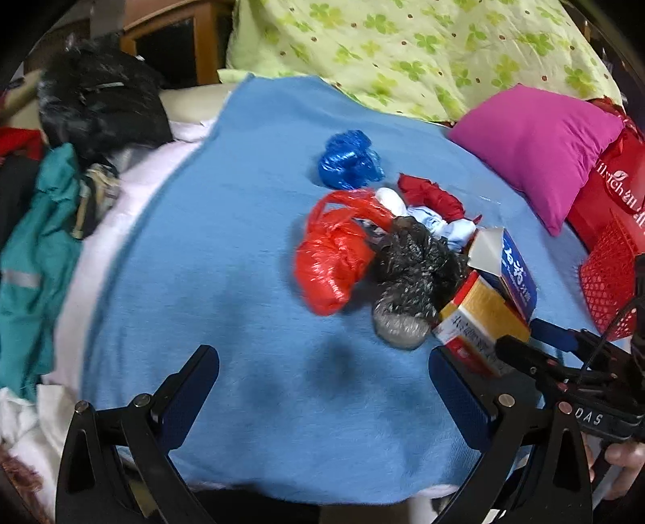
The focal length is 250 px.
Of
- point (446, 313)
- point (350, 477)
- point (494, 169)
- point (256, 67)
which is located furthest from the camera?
point (256, 67)

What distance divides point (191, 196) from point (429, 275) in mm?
304

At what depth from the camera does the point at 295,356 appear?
181 mm

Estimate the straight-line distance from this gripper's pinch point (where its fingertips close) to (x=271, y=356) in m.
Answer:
0.068

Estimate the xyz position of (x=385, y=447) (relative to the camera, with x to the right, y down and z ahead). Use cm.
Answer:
(4.5, 12.2, 14.3)

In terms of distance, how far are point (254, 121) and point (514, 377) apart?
601 millimetres

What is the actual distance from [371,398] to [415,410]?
36 mm

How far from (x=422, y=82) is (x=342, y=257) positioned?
34.85 inches

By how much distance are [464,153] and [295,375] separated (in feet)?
1.794

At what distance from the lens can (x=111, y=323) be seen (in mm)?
182

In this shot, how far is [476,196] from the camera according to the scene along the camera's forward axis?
1.080 feet

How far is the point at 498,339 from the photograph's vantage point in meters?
0.141

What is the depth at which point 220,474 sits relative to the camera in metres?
0.132

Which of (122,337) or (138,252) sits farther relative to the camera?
(138,252)

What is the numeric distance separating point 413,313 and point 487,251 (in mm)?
91

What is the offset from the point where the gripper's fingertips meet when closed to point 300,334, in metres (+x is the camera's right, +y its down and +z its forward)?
(-0.017, 0.011, 0.061)

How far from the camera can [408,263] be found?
177 millimetres

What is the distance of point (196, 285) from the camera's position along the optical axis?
0.698 feet

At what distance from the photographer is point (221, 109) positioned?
0.470 metres

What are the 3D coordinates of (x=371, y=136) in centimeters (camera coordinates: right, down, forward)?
(10.0, -28.3, 43.4)

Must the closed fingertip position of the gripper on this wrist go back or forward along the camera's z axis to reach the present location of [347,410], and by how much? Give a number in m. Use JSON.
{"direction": "forward", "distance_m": 0.028}

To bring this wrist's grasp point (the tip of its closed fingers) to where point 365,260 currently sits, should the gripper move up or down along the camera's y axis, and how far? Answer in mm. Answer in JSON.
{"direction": "up", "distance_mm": 47}

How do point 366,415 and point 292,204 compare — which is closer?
point 366,415

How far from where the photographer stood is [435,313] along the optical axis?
165mm

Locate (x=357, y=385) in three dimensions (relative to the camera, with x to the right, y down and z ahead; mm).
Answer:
(26, 80, 169)

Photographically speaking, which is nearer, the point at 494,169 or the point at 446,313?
the point at 446,313

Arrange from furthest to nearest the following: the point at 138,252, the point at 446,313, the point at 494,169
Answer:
the point at 494,169, the point at 138,252, the point at 446,313
